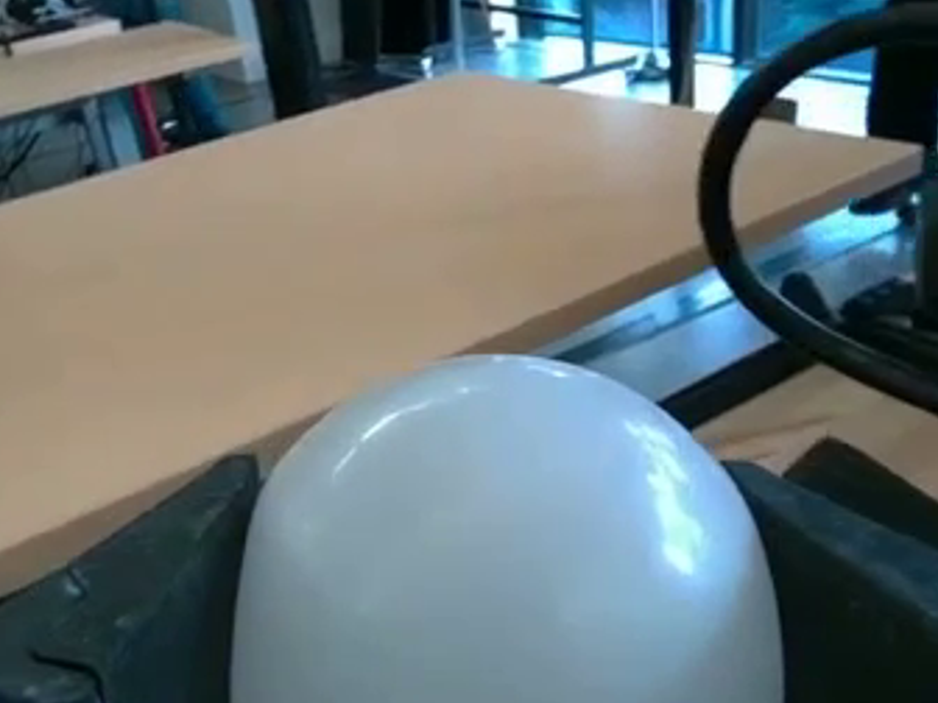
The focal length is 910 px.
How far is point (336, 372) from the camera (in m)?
0.60
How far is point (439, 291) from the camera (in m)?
0.68
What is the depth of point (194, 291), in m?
0.75
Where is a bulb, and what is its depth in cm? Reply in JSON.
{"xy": [506, 662], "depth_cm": 7.7}
